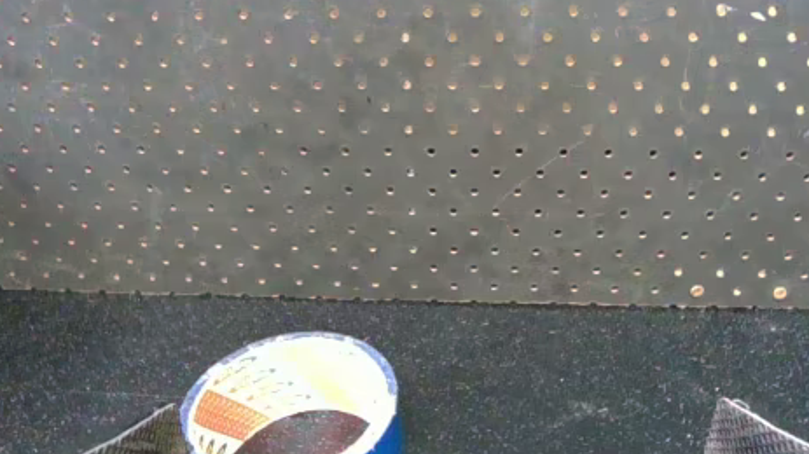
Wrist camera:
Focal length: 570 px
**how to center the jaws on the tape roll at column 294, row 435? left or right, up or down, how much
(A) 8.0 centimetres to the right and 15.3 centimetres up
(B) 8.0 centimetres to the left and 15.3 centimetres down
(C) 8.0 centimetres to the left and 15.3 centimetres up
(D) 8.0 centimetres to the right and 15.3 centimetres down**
(B) 8.0 centimetres to the left and 15.3 centimetres down

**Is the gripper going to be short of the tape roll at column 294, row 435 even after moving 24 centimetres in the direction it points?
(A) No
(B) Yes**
(A) No

